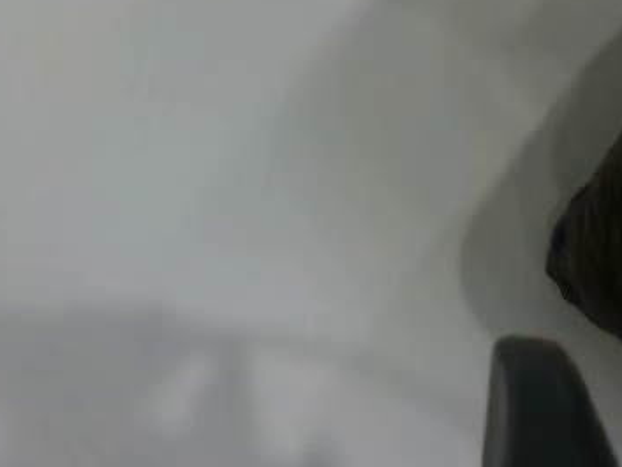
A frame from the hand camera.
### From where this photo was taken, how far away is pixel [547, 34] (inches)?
Around 19.3 inches.

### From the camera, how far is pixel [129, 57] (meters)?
Roughly 0.460 meters.

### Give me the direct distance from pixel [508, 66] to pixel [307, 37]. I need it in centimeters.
Best guess: 9.2 centimeters.

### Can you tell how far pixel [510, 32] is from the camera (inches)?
Estimated at 19.2 inches.

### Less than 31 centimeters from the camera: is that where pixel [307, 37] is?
Nope

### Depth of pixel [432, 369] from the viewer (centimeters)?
About 46.9 centimeters from the camera.

